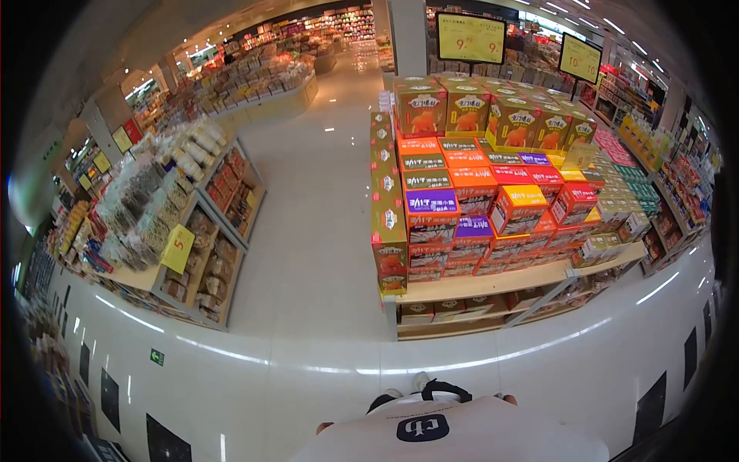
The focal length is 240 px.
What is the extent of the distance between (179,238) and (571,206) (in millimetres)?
1940

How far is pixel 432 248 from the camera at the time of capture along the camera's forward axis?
0.61 meters

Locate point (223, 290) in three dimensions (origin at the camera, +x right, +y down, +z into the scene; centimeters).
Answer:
(-120.5, 50.5, 163.1)

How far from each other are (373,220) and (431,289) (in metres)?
0.35

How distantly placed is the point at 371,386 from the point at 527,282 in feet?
3.69

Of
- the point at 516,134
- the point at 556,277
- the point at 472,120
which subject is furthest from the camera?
the point at 556,277

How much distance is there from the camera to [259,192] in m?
2.37

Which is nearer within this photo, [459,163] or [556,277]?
[459,163]

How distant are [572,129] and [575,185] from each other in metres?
0.19

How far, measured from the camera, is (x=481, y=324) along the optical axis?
4.193 ft

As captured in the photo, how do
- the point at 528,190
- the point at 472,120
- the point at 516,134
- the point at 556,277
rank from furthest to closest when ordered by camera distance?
the point at 556,277, the point at 472,120, the point at 516,134, the point at 528,190

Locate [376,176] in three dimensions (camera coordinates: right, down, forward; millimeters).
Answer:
(21, -154, 680)

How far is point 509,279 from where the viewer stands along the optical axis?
74.0cm

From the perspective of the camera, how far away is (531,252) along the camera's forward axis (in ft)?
2.19

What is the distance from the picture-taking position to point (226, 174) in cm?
170.4

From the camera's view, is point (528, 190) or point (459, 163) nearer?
point (528, 190)

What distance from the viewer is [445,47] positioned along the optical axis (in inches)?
26.73

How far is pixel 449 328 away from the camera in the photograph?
1.25 meters

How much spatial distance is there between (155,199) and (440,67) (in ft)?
13.68

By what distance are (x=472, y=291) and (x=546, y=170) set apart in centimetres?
46.8

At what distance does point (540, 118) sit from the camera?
19.44 inches

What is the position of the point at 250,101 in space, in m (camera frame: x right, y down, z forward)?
(-2.112, -2.263, 3.383)

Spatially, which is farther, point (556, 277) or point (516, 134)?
point (556, 277)
